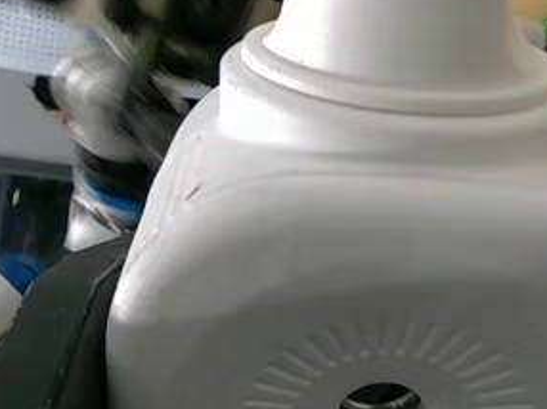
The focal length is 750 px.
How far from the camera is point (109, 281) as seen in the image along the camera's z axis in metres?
0.083

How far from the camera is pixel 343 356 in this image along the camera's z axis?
0.233 feet

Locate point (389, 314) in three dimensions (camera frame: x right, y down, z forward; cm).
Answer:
(1.1, 1.0, 6.9)

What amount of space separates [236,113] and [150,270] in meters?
0.019

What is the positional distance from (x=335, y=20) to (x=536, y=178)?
0.079ft

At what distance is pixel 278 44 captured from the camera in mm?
75

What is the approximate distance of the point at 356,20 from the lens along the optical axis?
6.7cm

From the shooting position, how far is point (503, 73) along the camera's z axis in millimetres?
70

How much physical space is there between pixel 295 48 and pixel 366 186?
1.6 centimetres

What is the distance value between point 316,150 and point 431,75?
0.042 ft

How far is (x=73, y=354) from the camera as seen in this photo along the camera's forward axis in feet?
0.235

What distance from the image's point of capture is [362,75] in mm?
69

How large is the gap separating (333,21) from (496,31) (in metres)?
0.015

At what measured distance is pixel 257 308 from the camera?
0.068m

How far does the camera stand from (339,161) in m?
0.069

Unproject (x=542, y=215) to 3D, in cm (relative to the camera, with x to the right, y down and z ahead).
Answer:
(2.4, 0.1, 6.6)

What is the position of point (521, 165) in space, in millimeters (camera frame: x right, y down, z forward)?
(24, -4, 70)
